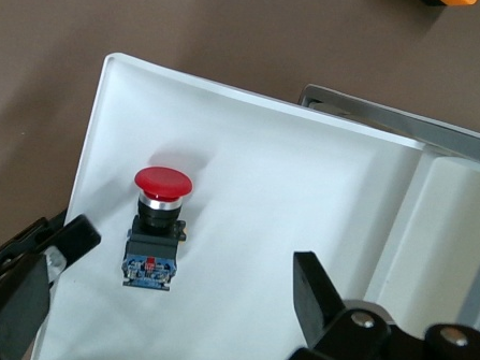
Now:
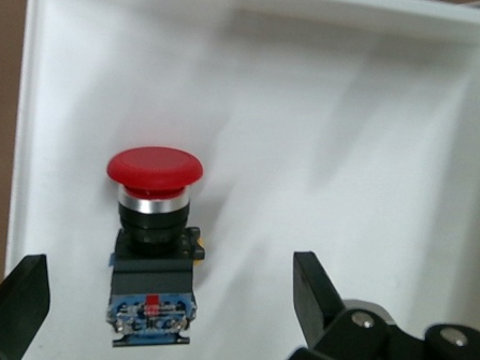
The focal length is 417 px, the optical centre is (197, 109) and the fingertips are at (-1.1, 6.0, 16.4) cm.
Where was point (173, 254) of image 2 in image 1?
[167, 235]
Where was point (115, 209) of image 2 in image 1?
[135, 202]
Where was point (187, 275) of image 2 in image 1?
[173, 249]
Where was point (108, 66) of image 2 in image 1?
[144, 113]
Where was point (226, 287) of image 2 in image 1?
[198, 262]
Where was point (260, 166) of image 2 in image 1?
[230, 187]
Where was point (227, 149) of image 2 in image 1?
[210, 174]
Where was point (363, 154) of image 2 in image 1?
[298, 190]
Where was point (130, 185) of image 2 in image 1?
[147, 190]
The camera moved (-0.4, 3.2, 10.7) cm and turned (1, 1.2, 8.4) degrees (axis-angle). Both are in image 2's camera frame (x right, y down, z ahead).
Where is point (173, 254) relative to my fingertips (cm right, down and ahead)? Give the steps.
Same point in image 1: (167, 235)
Lens distortion: small
With the camera's turn undone = (167, 235) rotated by (-1, -1.2, -8.4) degrees = (177, 247)
Disparity in y = 247 - 254 = -7 px, too small to triangulate
Depth by eye ~ 16.7 cm
Right of the camera = (x - centre x) * depth / focal length = (173 - 197) * 16.7 / 417 = -1.0 cm
Down from the camera = (y - centre y) * depth / focal length = (254 - 109) * 16.7 / 417 = 5.8 cm
Offset = (right, down, depth) - fingertips = (-1.0, 5.8, 16.7) - (-1.1, 6.0, 16.4) = (0.1, -0.2, 0.3) cm
Would the fingertips close on that exact spot? yes
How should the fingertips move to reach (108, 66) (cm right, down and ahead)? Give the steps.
Same point in image 1: (144, 113)
Lens distortion: small
With the camera's turn undone = (144, 113) rotated by (-1, -1.2, -8.4) degrees = (137, 129)
Disparity in y = 129 - 66 = 63 px
Pixels from centre = 129 - 109 = 20 px
Depth = (focal length * move down - pixels from centre * move ahead) / disparity = (417 * 3.2 - 20 * 10.7) / 63 = (1334.4 - 214) / 63 = 1120.4 / 63 = 17.8 cm
Right of the camera = (x - centre x) * depth / focal length = (108 - 197) * 17.8 / 417 = -3.8 cm
Down from the camera = (y - centre y) * depth / focal length = (66 - 109) * 17.8 / 417 = -1.8 cm
Offset = (right, down, depth) - fingertips = (-3.8, -1.8, 17.8) - (-1.1, 6.0, 16.4) = (-2.7, -7.8, 1.4) cm
Would the fingertips close on that exact spot? no
